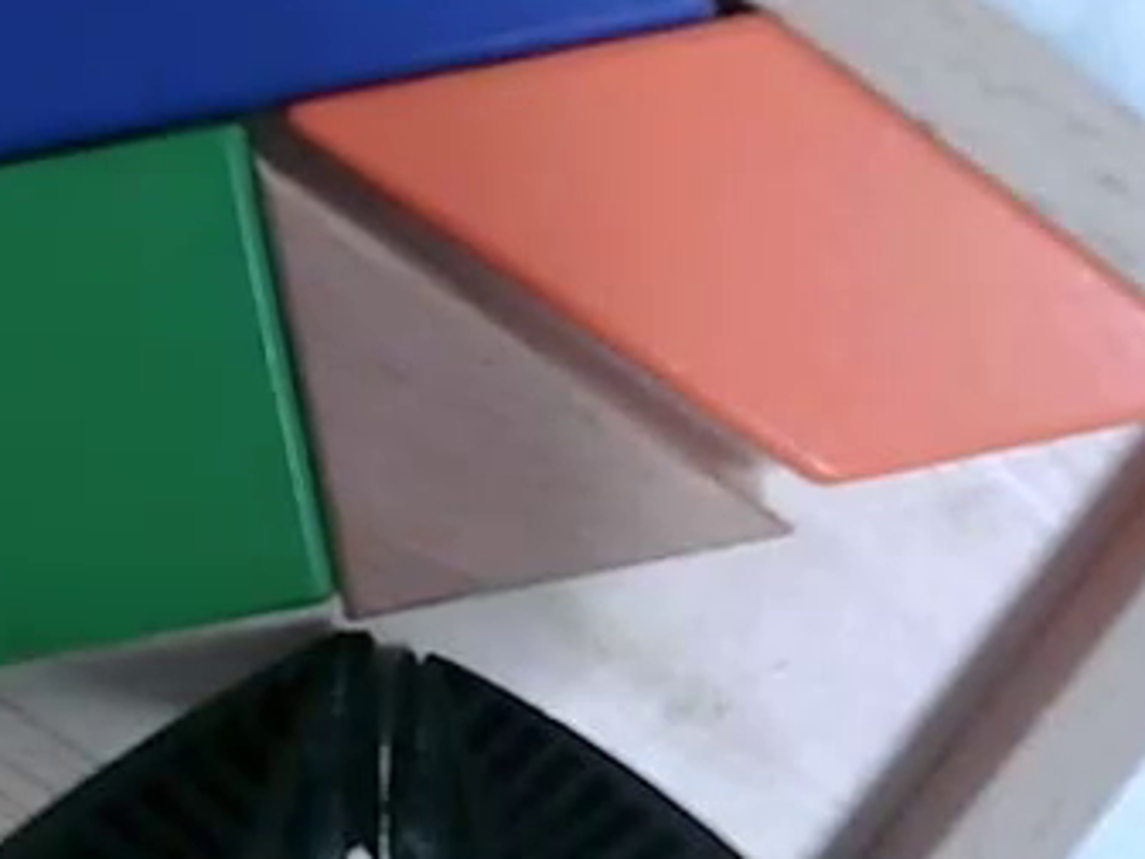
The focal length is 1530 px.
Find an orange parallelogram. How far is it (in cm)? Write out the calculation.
Pixel: (754, 243)
Edge pixels: (679, 391), (876, 100)
Size in the image = √((876 − 679)² + (391 − 100)²) = 351 px
Physical size ≈ 2.5 cm
Depth = focal length × physical size / size in the image = 1530 × 2.5 / 351 = 10.9 cm
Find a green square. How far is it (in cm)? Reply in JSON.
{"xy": [22, 397], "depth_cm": 11.1}
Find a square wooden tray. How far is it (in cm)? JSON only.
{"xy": [1129, 656], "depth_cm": 12.2}
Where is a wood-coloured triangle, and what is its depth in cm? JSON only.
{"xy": [448, 451], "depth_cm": 11.3}
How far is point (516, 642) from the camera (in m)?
0.125
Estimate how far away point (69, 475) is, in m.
0.112
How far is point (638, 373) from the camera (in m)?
0.120
